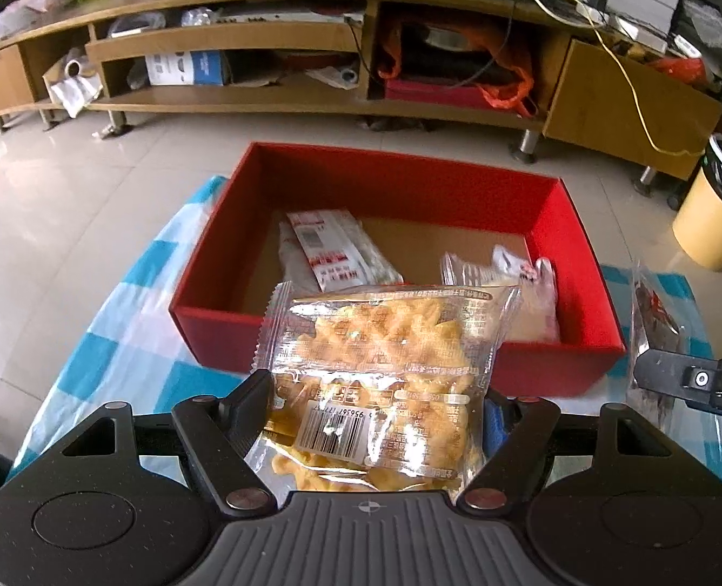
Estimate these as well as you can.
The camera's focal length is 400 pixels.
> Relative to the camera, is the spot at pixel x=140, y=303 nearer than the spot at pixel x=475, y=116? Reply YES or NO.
YES
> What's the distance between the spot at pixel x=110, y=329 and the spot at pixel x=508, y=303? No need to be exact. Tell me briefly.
Roughly 29 cm.
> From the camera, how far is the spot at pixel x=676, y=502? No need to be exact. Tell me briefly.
Estimated at 5 cm.
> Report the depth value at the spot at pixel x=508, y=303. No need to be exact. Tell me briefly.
13 cm from the camera.
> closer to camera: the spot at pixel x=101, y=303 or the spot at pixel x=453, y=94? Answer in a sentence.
The spot at pixel x=101, y=303 is nearer the lens.
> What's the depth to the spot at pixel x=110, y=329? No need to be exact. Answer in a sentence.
I'd say 28 cm.
